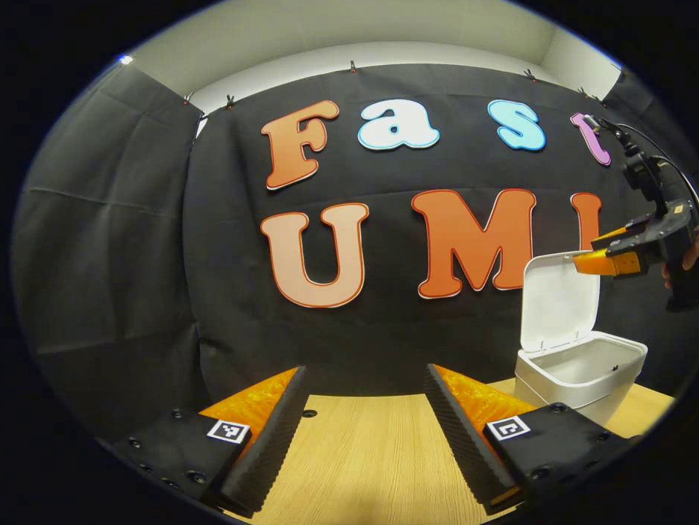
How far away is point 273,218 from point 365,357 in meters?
0.511

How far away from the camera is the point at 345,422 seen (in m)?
0.476

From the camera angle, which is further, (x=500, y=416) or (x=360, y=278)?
(x=360, y=278)

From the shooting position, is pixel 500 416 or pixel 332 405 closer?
pixel 500 416

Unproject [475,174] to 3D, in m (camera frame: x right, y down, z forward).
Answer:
(0.327, -0.266, 0.525)

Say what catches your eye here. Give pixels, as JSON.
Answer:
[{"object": "lid", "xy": [557, 302]}, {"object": "bin", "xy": [580, 373]}, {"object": "bench", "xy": [363, 463]}]

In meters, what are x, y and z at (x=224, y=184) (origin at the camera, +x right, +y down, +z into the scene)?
(-0.402, -0.283, 0.650)

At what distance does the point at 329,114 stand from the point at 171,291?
2.468ft

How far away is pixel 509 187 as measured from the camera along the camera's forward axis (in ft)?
1.638

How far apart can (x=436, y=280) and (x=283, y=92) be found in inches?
35.06

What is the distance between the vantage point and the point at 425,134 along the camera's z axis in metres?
0.548

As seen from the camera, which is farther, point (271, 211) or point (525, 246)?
point (271, 211)

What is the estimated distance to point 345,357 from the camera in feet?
2.053

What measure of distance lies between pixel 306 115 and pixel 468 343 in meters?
0.910

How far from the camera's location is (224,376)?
1.877 ft

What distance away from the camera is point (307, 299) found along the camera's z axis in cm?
63.8

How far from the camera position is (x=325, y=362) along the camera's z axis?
2.104 ft

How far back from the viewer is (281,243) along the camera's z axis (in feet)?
2.108
